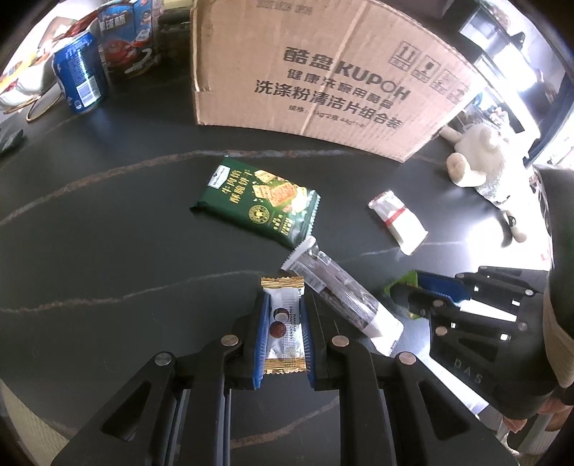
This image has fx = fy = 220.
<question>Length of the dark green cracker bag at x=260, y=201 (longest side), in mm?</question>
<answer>85 mm.</answer>
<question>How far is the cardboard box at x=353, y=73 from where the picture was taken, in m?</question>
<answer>0.121 m.</answer>
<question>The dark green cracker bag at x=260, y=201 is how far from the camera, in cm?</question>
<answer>15.7 cm.</answer>
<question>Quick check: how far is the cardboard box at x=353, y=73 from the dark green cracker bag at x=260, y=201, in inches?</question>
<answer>4.8 in.</answer>
